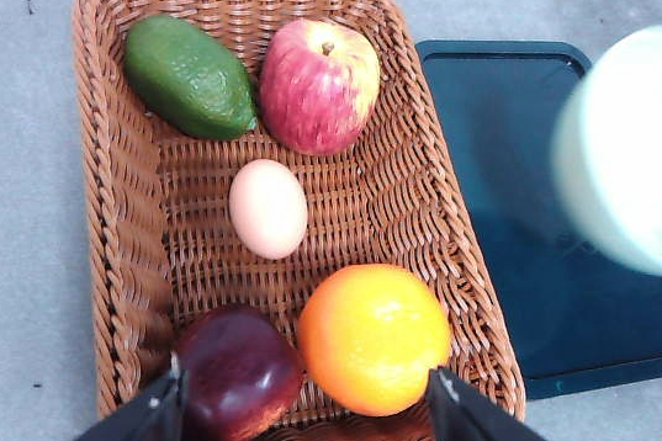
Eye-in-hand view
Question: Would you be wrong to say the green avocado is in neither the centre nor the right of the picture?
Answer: no

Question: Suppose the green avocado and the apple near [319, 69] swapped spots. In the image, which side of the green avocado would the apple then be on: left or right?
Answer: left

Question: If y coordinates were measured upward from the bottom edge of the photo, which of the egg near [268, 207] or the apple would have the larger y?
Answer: the apple

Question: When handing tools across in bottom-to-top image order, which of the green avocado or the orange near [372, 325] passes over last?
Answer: the green avocado

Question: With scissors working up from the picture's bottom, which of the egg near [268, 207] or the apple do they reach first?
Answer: the egg

